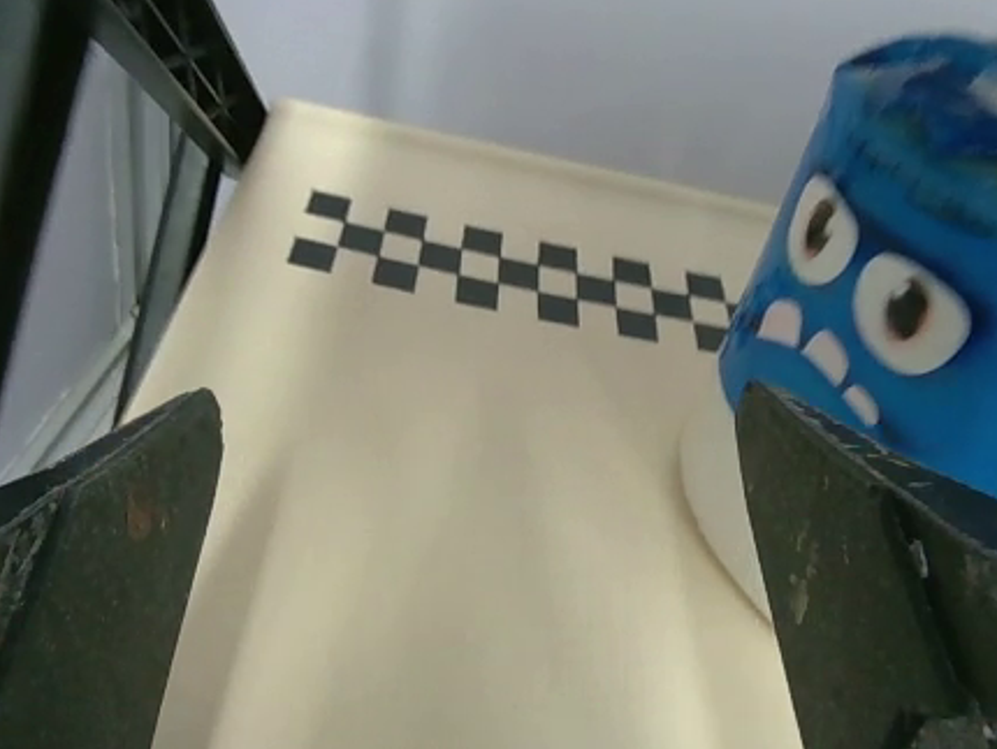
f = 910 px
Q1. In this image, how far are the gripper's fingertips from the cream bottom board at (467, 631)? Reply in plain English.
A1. The gap from the gripper tips to the cream bottom board at (467, 631) is around 58 mm.

